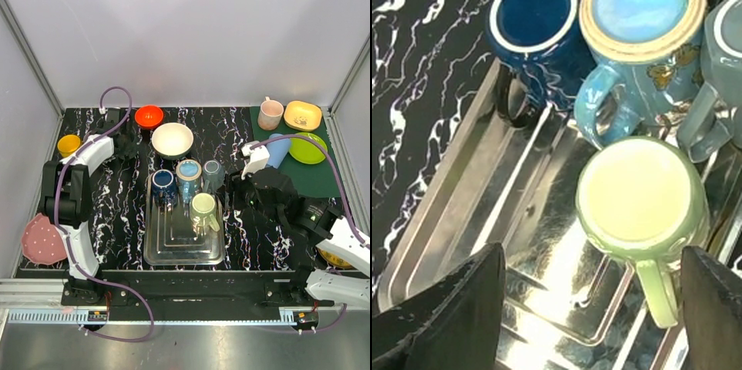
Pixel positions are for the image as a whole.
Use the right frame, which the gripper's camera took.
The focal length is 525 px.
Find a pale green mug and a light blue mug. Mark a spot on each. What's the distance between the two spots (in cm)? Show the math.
Pale green mug: pixel (639, 198), depth ≈ 33.0 cm
Light blue mug: pixel (639, 4), depth ≈ 33.6 cm
Gap in the image plane ≈ 12.4 cm
Depth gap = 33.6 - 33.0 = 0.6 cm
Distance = √(gap in the image plane² + depth gap²) = √(12.4² + 0.6²) = 12.4 cm
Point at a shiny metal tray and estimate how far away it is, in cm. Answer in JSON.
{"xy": [451, 225], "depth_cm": 45.6}
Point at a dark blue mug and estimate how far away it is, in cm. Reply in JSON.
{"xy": [539, 18], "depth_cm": 39.0}
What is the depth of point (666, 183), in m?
0.328
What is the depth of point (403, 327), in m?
0.088
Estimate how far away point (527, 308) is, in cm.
42.2
